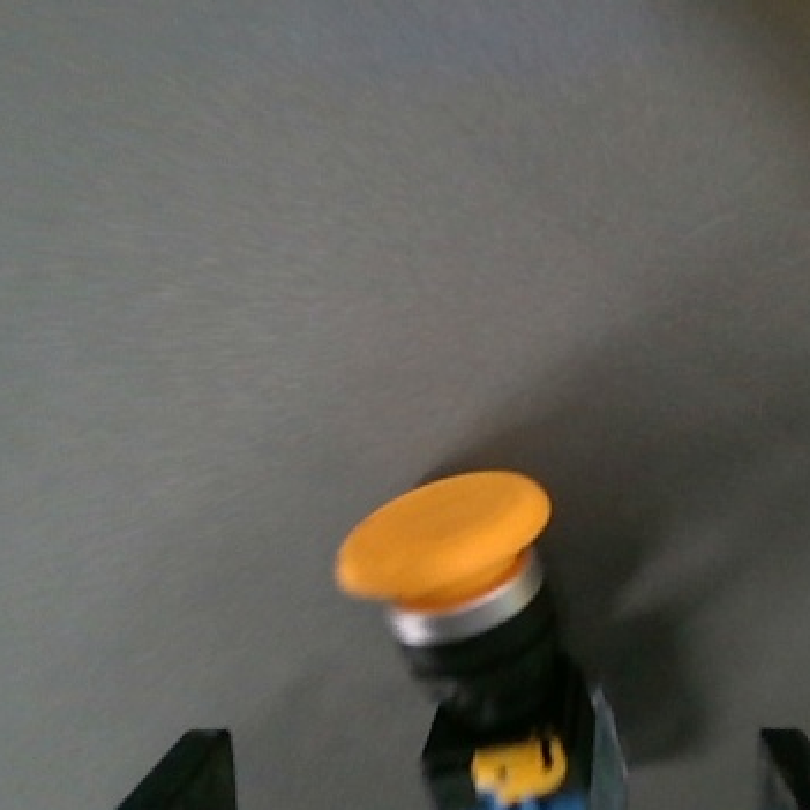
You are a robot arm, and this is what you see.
1. How wide should I open the fingers to get around the yellow button? A rough figure will do.
about 39 mm
2. Please report the distance between the lens and the yellow button. A rough figure will do.
about 151 mm
